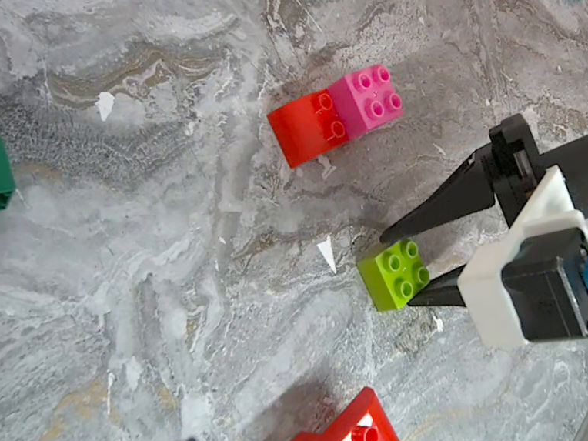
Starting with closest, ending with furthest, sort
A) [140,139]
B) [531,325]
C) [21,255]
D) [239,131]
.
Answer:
1. [531,325]
2. [21,255]
3. [140,139]
4. [239,131]

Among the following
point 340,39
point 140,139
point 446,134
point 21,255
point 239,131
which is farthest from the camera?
point 446,134

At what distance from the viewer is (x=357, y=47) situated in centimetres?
34.1

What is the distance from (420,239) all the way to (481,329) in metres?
0.138

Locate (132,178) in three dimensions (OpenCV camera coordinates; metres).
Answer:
(-0.069, -0.019, 0.258)

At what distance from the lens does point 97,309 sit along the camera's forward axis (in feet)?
0.796

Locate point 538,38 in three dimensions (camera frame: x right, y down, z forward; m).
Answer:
(0.240, -0.168, 0.460)

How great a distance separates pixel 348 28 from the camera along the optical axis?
1.115 feet

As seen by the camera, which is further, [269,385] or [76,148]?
[269,385]

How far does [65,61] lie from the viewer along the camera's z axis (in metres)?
0.254

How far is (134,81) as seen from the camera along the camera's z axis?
0.874 feet

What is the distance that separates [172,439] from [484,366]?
202 mm

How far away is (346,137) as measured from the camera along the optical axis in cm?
29.6

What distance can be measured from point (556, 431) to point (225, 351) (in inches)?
10.31

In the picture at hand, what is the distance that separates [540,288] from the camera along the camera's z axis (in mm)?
176

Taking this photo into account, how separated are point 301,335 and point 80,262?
0.352 feet

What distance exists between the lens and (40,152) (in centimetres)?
24.3

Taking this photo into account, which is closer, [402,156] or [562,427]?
[402,156]

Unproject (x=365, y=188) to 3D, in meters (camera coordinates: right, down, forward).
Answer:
(0.046, -0.019, 0.322)

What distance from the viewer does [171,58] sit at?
0.277 metres

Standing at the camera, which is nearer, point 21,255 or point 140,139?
point 21,255

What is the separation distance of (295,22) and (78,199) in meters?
0.155

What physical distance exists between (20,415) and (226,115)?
0.146 metres
